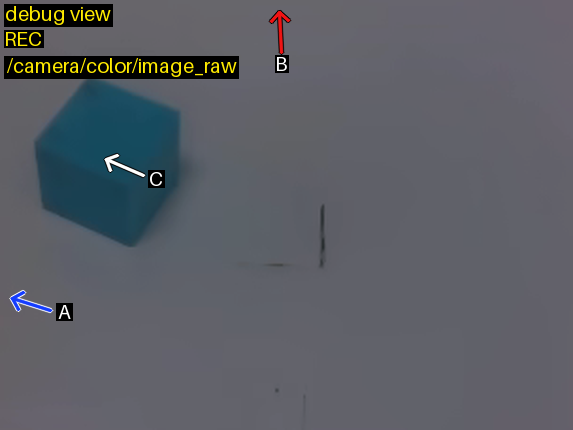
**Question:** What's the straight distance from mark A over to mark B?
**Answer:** ~19.4 cm

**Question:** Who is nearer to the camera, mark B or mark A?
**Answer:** mark A

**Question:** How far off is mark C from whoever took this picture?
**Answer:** ~41.3 cm

